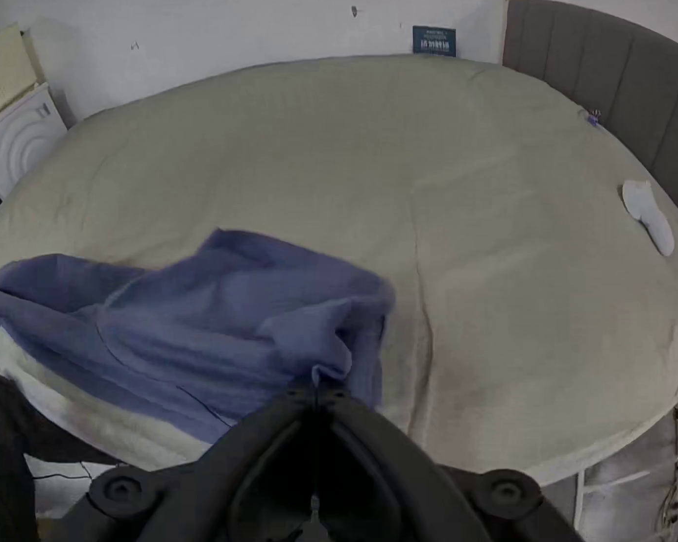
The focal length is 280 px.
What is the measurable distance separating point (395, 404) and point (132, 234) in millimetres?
362

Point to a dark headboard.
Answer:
[665,110]

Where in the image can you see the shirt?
[205, 322]

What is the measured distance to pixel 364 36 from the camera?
816mm

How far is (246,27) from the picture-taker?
30.19 inches

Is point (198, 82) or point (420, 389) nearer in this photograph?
point (420, 389)

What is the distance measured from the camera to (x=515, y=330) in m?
0.20

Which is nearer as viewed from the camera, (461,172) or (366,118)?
(461,172)

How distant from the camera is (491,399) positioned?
0.17 m

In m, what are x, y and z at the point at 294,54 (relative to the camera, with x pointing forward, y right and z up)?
(0.872, -0.162, 0.856)

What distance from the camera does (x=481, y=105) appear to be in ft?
1.46

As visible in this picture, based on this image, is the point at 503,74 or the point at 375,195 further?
the point at 503,74

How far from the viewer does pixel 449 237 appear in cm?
26.0

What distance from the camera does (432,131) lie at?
0.39 m

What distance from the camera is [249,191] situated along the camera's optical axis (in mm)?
327

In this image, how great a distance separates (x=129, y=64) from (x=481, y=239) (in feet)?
5.10

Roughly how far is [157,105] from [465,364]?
3.724ft

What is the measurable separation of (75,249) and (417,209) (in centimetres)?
48.1

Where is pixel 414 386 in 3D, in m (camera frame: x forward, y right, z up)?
(0.186, 0.055, -0.083)

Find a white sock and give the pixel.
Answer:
(648, 222)
